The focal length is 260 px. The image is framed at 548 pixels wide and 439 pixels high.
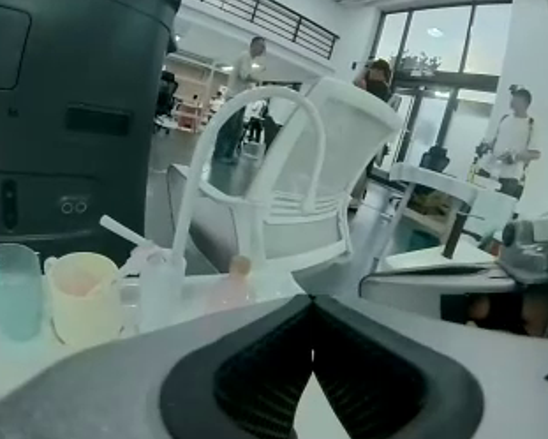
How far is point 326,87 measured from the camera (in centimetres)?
46.1

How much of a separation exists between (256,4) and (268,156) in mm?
5639

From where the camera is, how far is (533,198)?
289.4 centimetres

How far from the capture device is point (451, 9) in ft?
11.361

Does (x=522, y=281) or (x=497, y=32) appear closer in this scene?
(x=522, y=281)

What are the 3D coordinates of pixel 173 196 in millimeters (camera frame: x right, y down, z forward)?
(-294, -61, 767)

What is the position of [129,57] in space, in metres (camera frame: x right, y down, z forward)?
(-0.274, -0.281, 0.404)

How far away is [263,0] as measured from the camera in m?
4.345

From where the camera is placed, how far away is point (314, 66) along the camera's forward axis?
539.0 cm

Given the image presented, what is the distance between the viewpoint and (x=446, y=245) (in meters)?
0.895

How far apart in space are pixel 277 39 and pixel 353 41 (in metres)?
1.834

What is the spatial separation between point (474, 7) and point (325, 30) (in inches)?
130.91

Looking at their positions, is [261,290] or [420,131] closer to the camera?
[261,290]

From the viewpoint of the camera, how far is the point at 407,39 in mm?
4373

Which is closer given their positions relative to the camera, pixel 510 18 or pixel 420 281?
pixel 420 281

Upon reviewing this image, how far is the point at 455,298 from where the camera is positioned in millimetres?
138

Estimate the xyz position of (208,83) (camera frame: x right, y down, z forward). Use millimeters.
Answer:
(-1404, -2730, 4972)

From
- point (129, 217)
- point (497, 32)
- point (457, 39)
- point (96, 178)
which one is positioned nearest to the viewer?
point (96, 178)

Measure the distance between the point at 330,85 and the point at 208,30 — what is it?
17.355 feet

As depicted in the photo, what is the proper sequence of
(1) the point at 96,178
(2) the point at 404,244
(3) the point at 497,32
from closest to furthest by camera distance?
(1) the point at 96,178 < (2) the point at 404,244 < (3) the point at 497,32

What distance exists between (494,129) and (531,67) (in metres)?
1.182

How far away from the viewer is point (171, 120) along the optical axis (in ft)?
15.925

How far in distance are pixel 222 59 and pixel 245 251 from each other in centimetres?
543.8
